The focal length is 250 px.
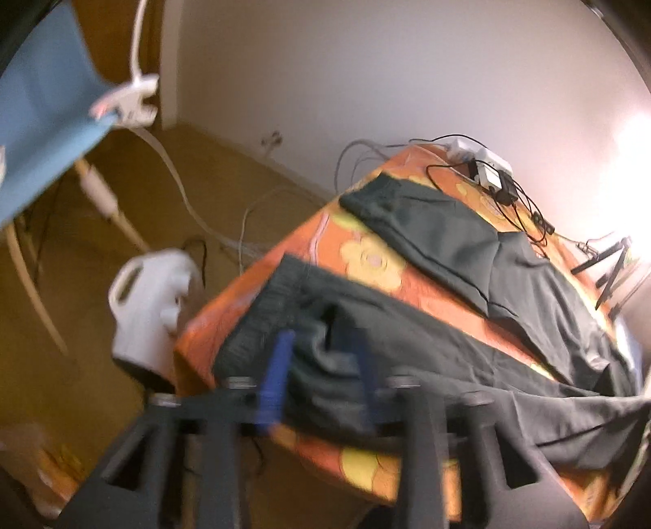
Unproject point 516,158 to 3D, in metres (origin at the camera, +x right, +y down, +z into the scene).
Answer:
(0.491, -0.280, 0.441)

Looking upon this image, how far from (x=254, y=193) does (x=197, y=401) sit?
2.856ft

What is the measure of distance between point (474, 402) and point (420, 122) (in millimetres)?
680

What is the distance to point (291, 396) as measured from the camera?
139 mm

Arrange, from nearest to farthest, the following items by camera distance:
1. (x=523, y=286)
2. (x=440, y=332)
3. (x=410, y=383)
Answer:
(x=410, y=383) → (x=440, y=332) → (x=523, y=286)

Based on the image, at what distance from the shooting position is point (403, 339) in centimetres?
17.0

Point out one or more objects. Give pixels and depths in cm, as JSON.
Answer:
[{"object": "orange flowered tablecloth", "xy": [366, 261], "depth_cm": 22.8}, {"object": "white jug", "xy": [151, 309], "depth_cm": 26.4}]

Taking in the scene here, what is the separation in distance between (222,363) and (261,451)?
1.210 ft

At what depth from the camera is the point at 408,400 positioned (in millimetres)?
63

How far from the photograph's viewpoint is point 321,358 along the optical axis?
0.156m

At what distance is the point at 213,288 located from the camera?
0.607 metres

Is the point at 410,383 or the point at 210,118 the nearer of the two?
the point at 410,383

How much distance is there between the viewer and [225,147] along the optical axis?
3.350 feet

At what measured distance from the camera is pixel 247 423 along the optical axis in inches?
2.39

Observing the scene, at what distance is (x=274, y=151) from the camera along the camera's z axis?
0.906 m

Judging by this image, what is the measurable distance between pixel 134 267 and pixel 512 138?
82.0cm

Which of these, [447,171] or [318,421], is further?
[447,171]

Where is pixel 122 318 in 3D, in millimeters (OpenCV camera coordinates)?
(-251, 61, 239)
